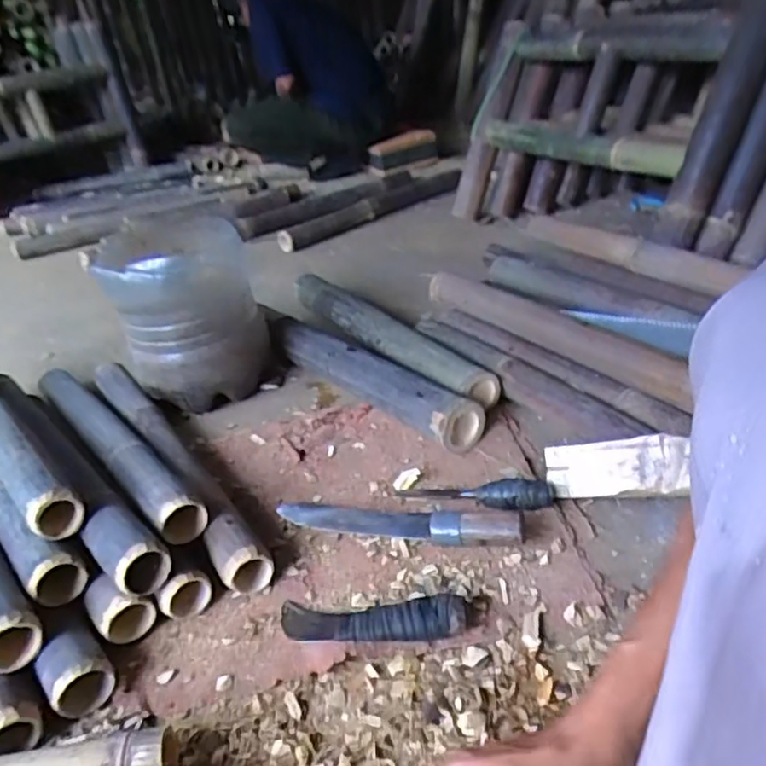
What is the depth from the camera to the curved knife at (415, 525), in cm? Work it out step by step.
Edges: (285, 520), (523, 529)
True span parallel to the image plane ≈ 30.2 cm
Span in the image = √((523 − 285)² + (529 − 520)²) = 238 px
Focal length ≈ 630 px
Distance = focal length × true span / span in the image = 630 × 30.2 / 238 = 79.9 cm
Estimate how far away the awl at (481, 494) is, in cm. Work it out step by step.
Edges: (396, 493), (554, 493)
True span parallel to the image plane ≈ 20.4 cm
Span in the image = 554 − 396 = 158 px
Distance = focal length × true span / span in the image = 630 × 20.4 / 158 = 81.3 cm
